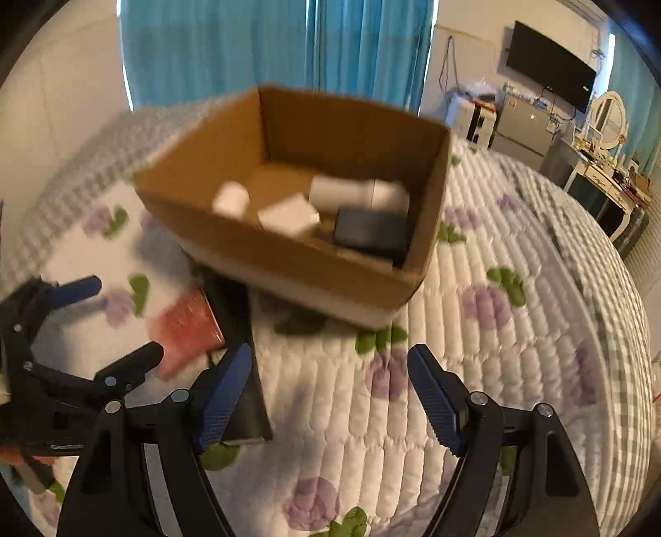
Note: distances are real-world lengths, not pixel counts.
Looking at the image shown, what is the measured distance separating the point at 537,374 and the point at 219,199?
315 millimetres

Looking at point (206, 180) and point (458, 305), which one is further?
point (206, 180)

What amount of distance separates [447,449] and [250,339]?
173 millimetres

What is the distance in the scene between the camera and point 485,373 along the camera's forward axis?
154 mm

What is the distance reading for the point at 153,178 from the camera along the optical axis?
0.527 ft

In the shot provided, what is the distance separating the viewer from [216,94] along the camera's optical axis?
95.8cm

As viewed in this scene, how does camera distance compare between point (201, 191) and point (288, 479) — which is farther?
point (201, 191)

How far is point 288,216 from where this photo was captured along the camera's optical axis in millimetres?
234

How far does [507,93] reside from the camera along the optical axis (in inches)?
36.89

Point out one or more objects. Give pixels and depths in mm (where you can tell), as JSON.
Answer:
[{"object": "dark flat case", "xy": [372, 231], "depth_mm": 214}, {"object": "open cardboard box", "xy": [289, 252], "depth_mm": 130}, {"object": "black TV", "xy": [552, 66]}, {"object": "white bottle", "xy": [355, 192], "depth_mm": 233}, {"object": "dark flat slab", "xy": [249, 412], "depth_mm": 155}, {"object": "bed", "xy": [517, 372], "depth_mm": 139}]

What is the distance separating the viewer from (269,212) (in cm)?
23.4

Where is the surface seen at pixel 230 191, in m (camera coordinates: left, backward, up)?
(0.101, -0.235, 0.087)

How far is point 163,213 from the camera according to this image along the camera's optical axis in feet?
0.51

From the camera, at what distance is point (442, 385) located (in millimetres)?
78

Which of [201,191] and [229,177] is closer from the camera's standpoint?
[201,191]

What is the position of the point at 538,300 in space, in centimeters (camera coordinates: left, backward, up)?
(-18.1, -16.7, -2.0)

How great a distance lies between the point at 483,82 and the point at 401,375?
1.79m

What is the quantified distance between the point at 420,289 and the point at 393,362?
0.07 meters
